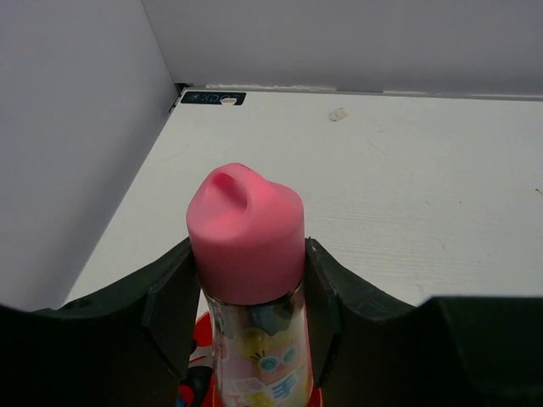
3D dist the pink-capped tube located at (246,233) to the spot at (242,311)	3.3 cm
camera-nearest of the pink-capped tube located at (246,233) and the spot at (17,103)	The pink-capped tube located at (246,233)
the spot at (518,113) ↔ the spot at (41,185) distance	61.6 cm
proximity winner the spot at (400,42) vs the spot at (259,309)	The spot at (259,309)
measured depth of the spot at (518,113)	45.3 cm
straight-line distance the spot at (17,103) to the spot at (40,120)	2.9 cm
